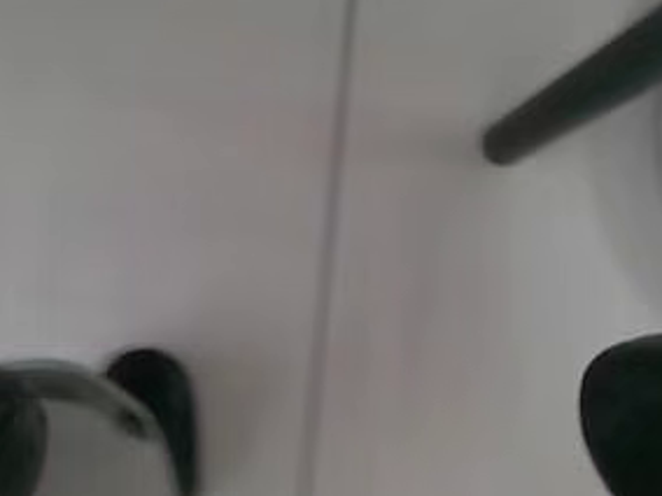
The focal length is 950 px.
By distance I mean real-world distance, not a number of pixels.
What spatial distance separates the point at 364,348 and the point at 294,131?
150 mm

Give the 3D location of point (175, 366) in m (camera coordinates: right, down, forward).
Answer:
(-0.096, 0.073, 0.574)

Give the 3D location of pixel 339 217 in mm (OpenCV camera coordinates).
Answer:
(4, -20, 630)

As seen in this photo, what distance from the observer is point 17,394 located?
9.4 centimetres

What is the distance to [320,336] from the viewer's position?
62.2 centimetres

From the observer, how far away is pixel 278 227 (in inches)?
24.41

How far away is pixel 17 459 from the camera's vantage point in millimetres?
92

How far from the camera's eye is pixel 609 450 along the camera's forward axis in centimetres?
10.2

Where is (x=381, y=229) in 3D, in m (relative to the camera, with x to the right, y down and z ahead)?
(0.032, -0.013, 0.636)

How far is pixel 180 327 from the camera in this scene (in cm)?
59.9

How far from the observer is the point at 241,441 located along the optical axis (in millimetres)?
603

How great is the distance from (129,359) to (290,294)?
11.5 cm

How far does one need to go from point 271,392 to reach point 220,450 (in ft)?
0.164

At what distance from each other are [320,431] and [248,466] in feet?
0.173

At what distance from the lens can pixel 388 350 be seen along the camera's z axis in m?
0.633

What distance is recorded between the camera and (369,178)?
2.090 feet
